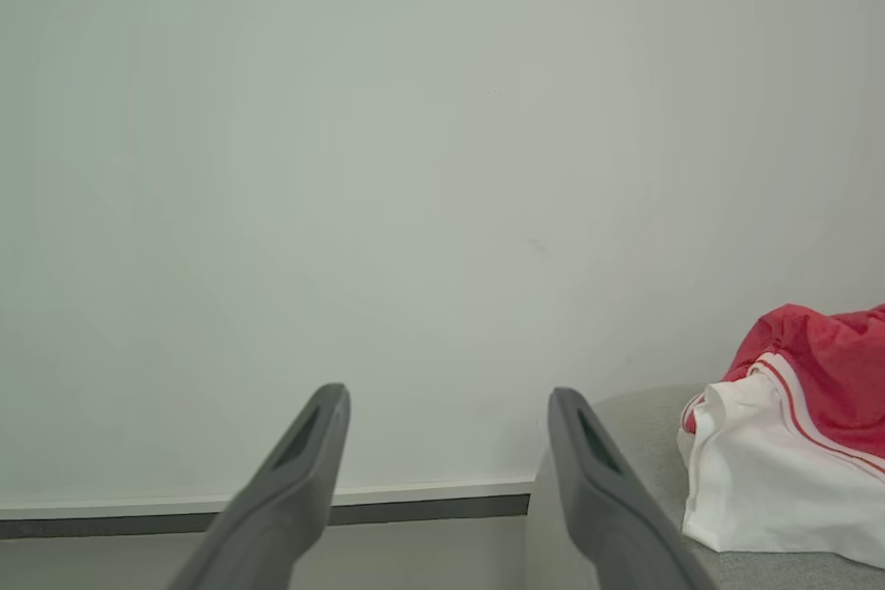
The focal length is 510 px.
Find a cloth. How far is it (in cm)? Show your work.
Location: (857, 430)
Edge pixels: (844, 556), (883, 304)
Size in pixels = √((883 − 844)² + (556 − 304)²) = 255 px
Physical size ≈ 14.3 cm
Depth = focal length × physical size / size in pixels = 510 × 14.3 / 255 = 28.6 cm
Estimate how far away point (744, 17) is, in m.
0.53
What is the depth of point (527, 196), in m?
0.61
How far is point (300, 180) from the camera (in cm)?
60.3
